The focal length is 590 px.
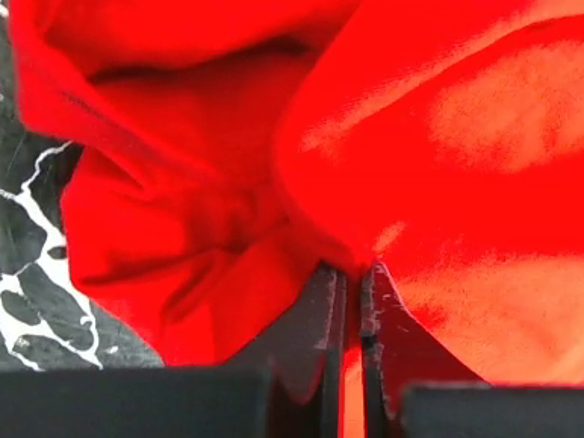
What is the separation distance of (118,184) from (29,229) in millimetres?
33

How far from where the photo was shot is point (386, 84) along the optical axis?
0.401 feet

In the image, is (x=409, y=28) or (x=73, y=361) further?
(x=73, y=361)

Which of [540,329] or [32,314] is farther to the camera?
[32,314]

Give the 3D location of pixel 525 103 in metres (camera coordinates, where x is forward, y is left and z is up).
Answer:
(0.144, -0.060, 0.029)

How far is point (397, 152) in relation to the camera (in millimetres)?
135

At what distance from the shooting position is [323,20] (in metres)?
0.160

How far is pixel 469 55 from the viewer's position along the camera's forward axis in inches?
5.28

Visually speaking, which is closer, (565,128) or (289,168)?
(289,168)

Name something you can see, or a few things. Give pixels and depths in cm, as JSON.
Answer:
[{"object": "red cloth", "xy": [528, 120], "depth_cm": 14.6}]

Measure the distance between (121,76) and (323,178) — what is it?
6.2cm

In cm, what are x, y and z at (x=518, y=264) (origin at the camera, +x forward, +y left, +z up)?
(14.4, -5.7, -1.2)

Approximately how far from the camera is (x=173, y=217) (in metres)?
0.158

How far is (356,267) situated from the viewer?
5.03 inches

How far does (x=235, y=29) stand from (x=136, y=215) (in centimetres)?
5.4

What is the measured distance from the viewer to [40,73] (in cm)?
14.0

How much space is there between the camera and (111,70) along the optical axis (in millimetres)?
152

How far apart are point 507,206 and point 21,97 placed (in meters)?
0.122
